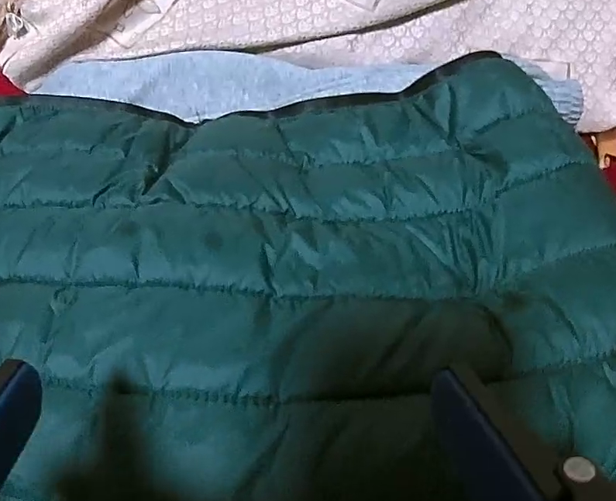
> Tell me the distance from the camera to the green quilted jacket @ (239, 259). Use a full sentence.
The z-distance from the camera to the green quilted jacket @ (239, 259) is 17.8 centimetres.
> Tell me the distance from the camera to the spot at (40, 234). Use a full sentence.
The z-distance from the camera to the spot at (40, 234) is 17.9 centimetres.
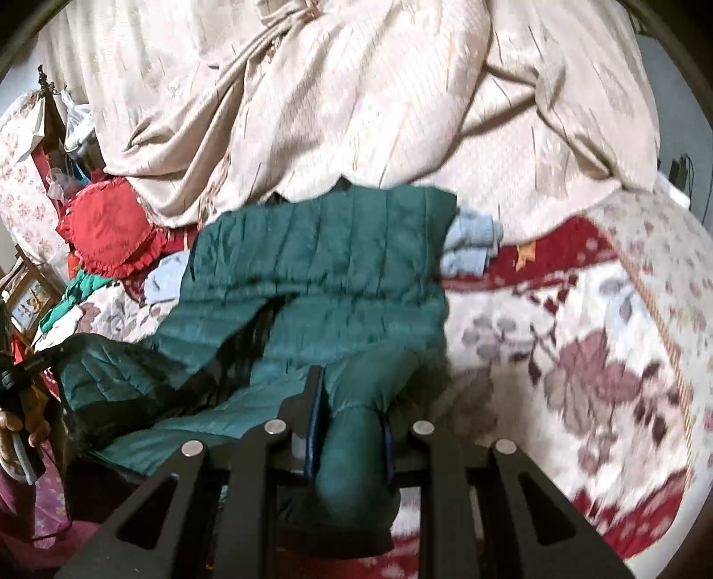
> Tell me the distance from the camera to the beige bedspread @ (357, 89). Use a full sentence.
The z-distance from the camera to the beige bedspread @ (357, 89) is 39.7 centimetres.
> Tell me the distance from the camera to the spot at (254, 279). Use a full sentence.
The z-distance from the camera to the spot at (254, 279) is 37.1 centimetres.
